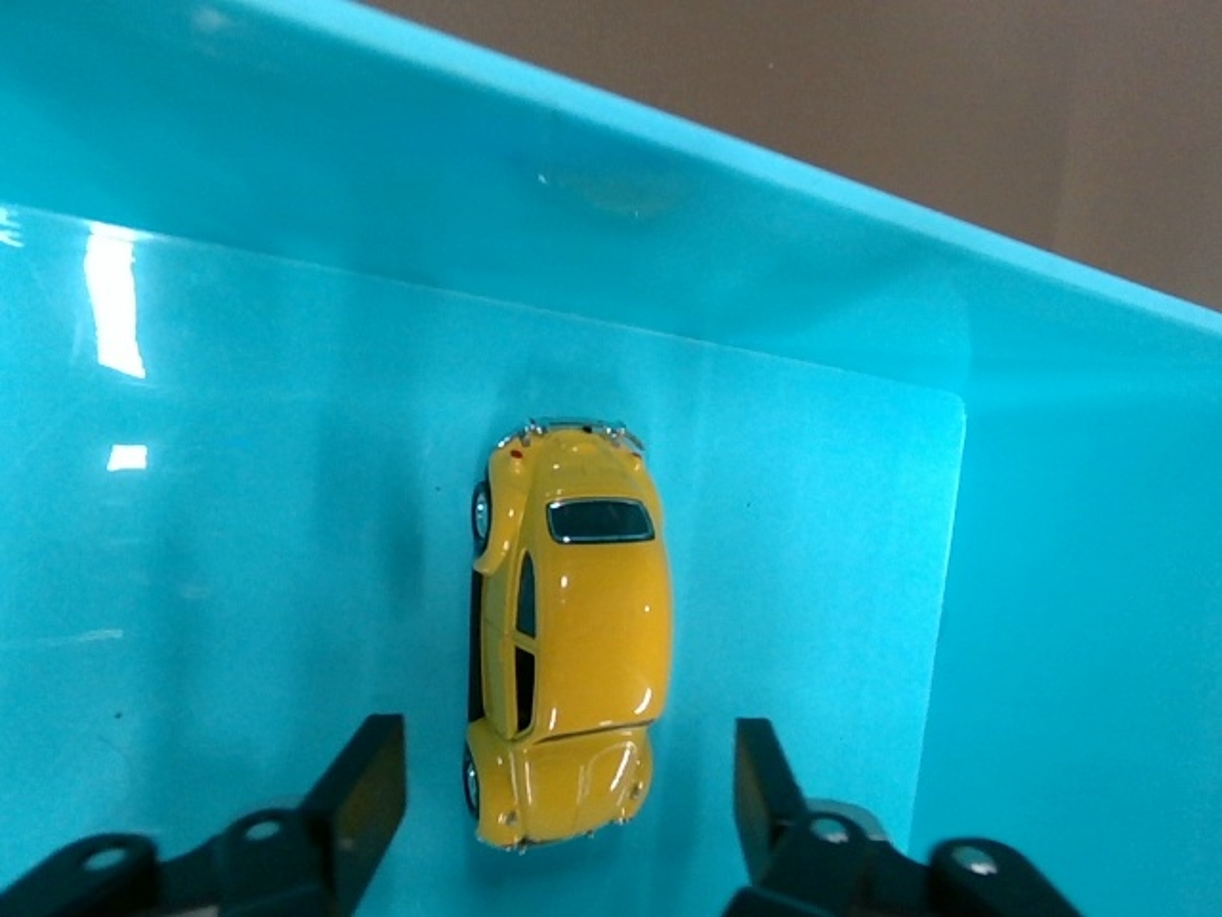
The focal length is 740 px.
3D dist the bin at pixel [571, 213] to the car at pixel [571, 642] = 0.092 m
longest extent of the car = 0.102 m
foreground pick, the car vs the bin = the bin
